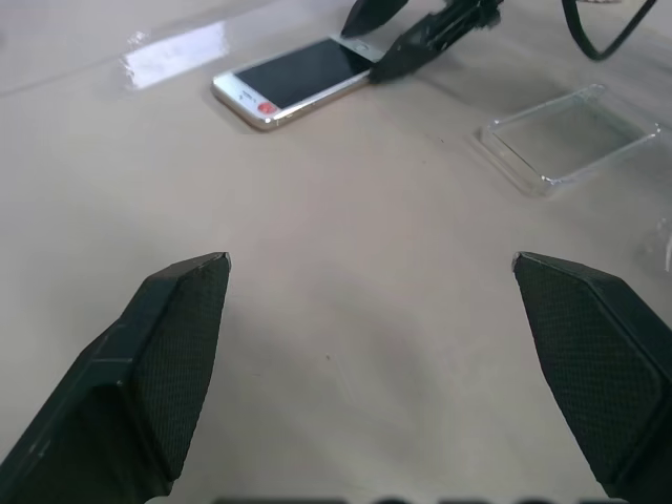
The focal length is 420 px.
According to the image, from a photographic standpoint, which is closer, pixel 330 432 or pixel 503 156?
pixel 330 432

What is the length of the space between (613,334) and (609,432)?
16 mm

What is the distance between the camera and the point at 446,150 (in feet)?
0.814

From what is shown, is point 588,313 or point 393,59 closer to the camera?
point 588,313

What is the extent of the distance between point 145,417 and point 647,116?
1.189ft

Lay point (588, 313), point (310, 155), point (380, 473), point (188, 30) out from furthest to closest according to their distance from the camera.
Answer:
point (188, 30)
point (310, 155)
point (380, 473)
point (588, 313)

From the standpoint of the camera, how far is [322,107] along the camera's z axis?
0.259 meters

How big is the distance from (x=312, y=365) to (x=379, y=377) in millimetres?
27

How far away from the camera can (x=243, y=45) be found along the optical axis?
0.940 feet

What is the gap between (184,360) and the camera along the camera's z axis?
7.3 centimetres

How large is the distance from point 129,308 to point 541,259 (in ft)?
0.271

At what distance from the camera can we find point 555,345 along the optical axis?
8.3 centimetres

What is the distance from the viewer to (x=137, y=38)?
279 millimetres

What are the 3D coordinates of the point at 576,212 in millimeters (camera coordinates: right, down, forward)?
(134, -23, 229)

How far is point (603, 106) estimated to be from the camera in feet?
0.963

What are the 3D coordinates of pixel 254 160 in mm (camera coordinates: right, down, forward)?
(-44, -51, 225)

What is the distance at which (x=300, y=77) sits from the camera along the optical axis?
0.876ft

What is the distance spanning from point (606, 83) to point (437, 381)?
28.8 centimetres

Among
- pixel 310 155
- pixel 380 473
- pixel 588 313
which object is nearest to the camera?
pixel 588 313

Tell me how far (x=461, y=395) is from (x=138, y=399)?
131mm

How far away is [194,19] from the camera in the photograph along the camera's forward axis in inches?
11.81

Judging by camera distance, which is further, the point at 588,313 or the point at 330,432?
the point at 330,432

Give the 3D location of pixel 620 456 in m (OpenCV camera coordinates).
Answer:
(0.045, 0.032, 0.064)
